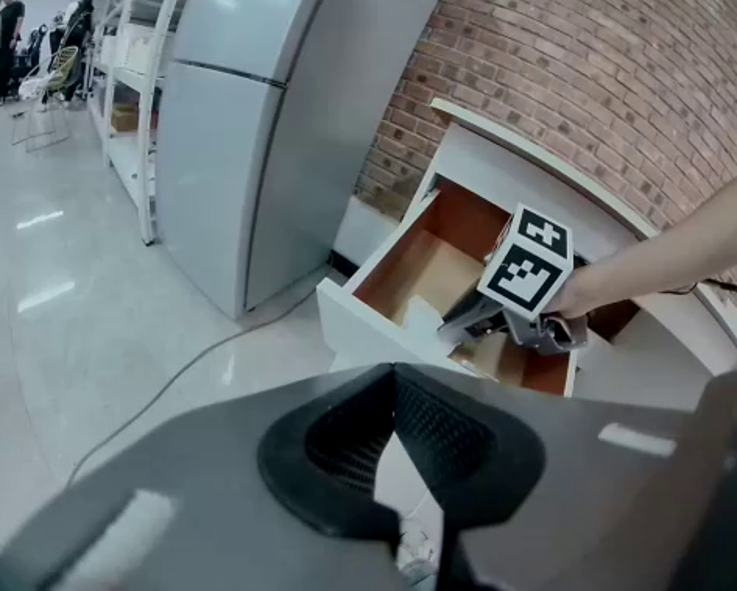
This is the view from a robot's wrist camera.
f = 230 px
Can you tell how far the tall grey cabinet located at (289, 60) is from the camera? A rough figure will do. -> 29 centimetres
What distance separates the drawer located at (423, 262) from the camera? A rough figure will do. -> 41 centimetres
Please compute the straight-line distance between the surface at (499, 389) and the tall grey cabinet located at (289, 60). A rough figure will do. -> 54 centimetres
The surface at (567, 259) or the surface at (352, 371), which one's closer? -> the surface at (352, 371)
Distance between the surface at (334, 77) and the drawer located at (423, 262) please
A rough figure will do. -> 48 centimetres
what depth is the surface at (334, 77) at
A rough figure will do. -> 41 centimetres
Along the viewing direction, how far away is the surface at (514, 304)? A rough figure will do. -> 20 centimetres
